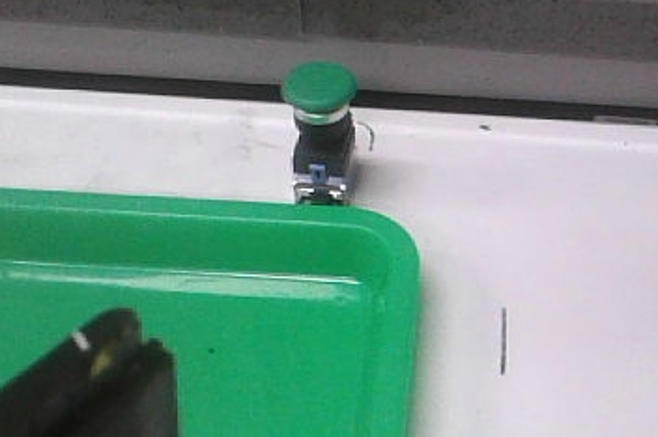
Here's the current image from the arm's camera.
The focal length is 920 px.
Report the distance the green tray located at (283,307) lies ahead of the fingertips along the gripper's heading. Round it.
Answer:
Approx. 0.29 meters
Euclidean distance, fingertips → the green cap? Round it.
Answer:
Approx. 0.36 meters
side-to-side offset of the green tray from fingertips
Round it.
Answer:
0.08 meters to the left
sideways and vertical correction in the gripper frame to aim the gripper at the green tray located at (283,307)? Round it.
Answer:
0.08 meters to the left, then 0.18 meters down
